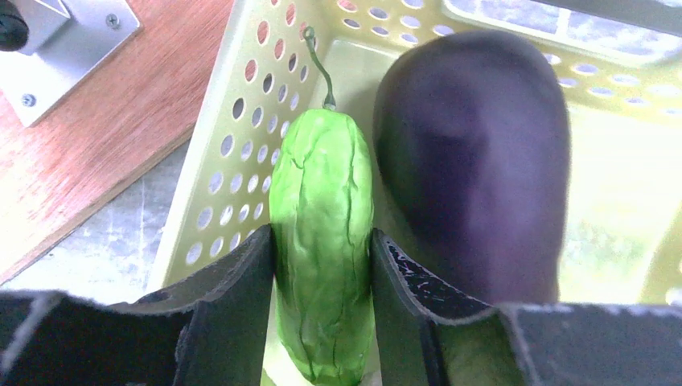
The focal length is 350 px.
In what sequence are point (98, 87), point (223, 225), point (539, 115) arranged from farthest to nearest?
point (98, 87) → point (223, 225) → point (539, 115)

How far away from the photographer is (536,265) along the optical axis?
0.129 metres

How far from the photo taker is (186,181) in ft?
0.403

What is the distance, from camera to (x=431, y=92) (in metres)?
0.118

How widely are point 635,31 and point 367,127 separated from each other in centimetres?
13.9

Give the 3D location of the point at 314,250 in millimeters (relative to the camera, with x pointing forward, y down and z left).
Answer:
(123, 20, 9)

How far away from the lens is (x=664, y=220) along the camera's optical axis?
167 mm

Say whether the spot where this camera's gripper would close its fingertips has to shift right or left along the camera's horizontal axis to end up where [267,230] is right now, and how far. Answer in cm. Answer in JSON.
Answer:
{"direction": "left", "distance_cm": 2.1}

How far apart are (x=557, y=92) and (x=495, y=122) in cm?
3.1

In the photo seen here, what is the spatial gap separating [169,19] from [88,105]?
0.241 feet

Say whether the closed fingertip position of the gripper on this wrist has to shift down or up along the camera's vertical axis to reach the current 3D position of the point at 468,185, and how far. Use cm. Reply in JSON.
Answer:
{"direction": "up", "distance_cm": 2.1}

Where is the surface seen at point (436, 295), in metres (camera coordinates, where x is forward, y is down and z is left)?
(0.078, 0.023, -0.022)

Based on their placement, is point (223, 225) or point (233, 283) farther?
point (223, 225)

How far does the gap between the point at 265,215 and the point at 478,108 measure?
0.122 meters

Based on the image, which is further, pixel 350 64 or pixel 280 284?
pixel 350 64

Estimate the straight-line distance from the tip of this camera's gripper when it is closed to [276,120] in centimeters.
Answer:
6.0

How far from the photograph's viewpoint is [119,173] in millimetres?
209

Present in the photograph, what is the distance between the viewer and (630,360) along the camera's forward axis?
0.031 m

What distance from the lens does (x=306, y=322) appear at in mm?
126

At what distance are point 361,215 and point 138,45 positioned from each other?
177 millimetres

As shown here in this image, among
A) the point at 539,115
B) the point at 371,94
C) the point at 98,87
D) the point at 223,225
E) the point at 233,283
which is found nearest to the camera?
the point at 233,283

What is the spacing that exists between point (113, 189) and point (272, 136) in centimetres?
12.1

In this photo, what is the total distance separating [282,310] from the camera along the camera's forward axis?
13.2cm

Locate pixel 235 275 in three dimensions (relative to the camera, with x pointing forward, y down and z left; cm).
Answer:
(9.1, 2.1, 2.7)

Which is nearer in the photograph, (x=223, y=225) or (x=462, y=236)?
(x=462, y=236)

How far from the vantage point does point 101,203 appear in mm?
221

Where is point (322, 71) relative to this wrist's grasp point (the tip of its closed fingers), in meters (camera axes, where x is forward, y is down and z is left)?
(0.030, -0.082, 0.003)
